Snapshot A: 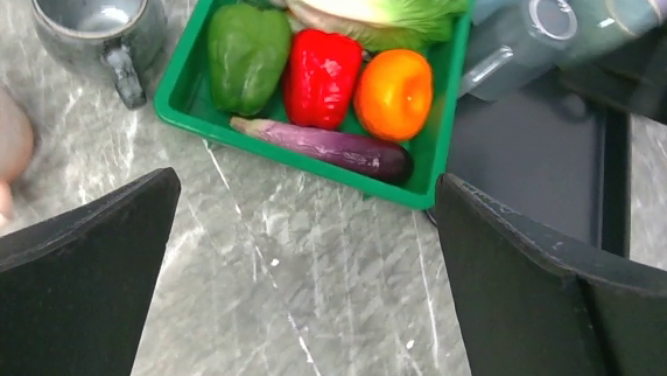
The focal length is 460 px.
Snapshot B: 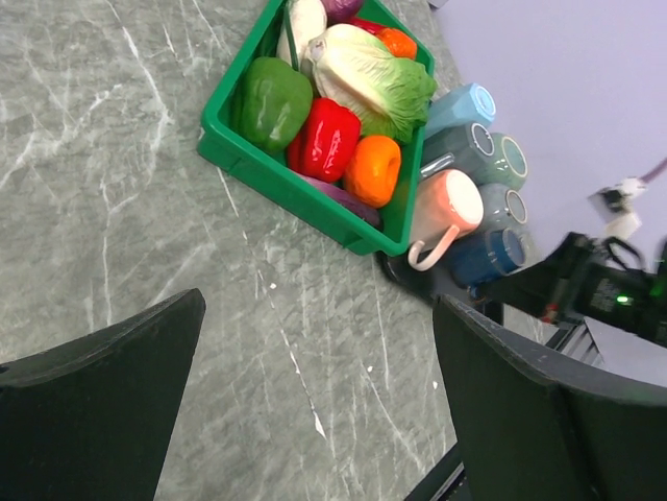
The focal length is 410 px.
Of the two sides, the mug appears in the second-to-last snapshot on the left.
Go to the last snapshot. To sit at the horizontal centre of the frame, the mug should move left.
